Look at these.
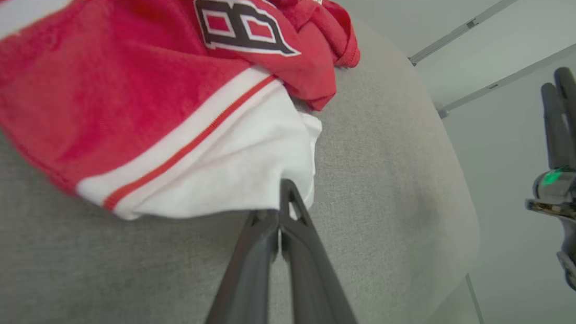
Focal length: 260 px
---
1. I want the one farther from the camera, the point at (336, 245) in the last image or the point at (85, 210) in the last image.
point at (336, 245) in the last image
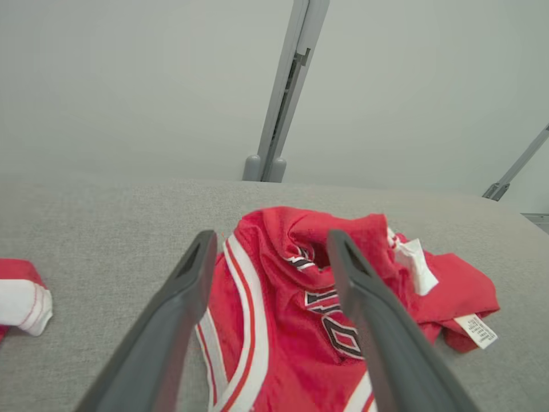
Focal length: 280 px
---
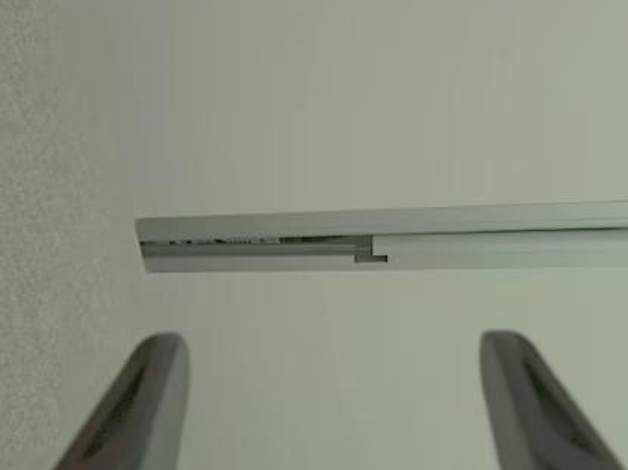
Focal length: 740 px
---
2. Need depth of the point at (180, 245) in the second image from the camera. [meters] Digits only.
0.268
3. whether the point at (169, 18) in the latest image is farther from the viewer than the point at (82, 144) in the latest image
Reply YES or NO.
YES
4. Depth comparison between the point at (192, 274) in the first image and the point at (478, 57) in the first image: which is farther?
point at (478, 57) in the first image
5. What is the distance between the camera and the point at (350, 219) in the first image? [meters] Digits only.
0.215
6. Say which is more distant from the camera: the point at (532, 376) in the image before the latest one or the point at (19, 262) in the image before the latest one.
point at (532, 376) in the image before the latest one
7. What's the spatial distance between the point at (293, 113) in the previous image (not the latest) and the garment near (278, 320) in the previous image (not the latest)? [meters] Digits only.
0.567
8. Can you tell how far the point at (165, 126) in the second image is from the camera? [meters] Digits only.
0.619
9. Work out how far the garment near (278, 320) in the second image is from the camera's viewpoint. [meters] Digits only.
0.196
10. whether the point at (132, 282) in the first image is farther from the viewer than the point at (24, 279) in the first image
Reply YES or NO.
YES
